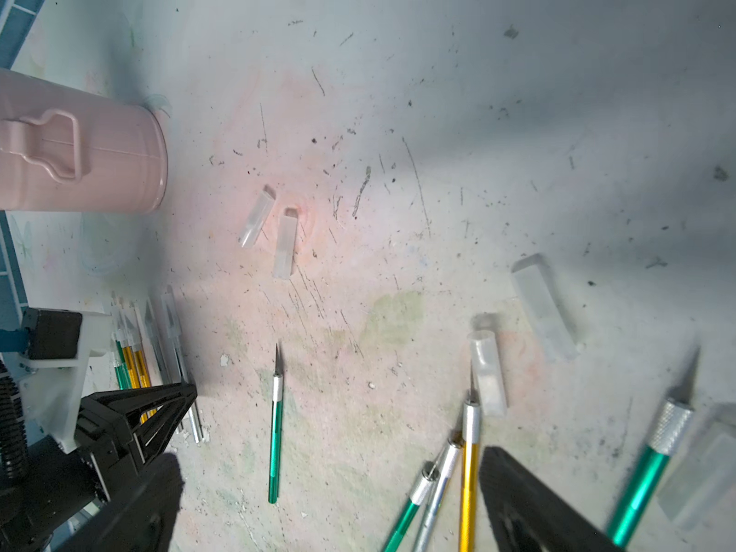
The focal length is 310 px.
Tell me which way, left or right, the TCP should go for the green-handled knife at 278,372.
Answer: Left, as far as I can tell.
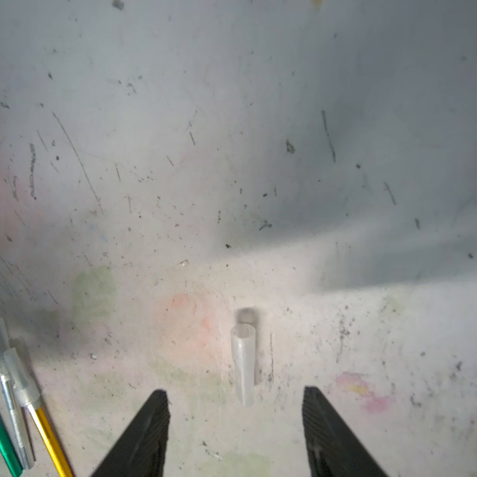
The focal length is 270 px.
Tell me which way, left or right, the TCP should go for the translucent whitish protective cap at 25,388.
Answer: Left, as far as I can tell.
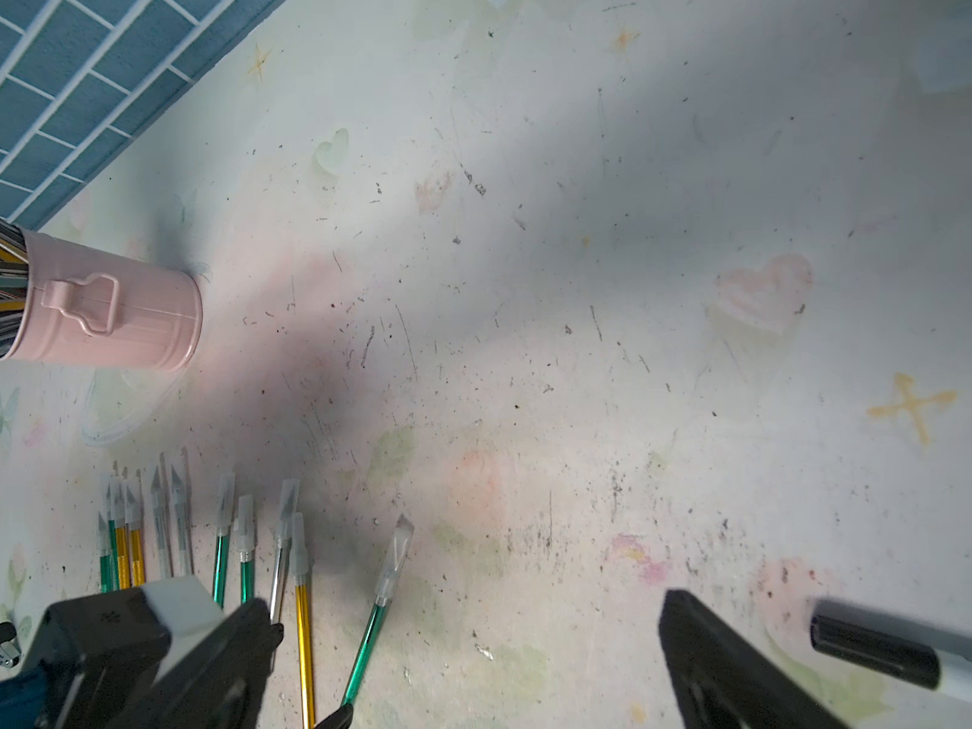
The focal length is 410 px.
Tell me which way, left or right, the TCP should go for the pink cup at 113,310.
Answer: Left, as far as I can tell.
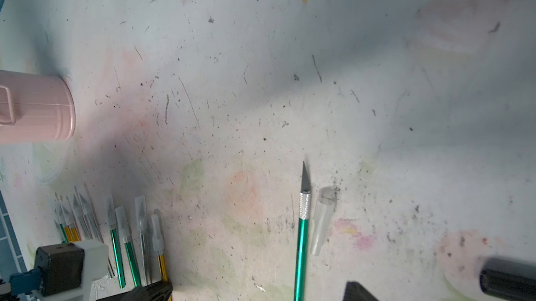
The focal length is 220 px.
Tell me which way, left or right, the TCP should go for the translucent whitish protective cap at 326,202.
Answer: Right, as far as I can tell.
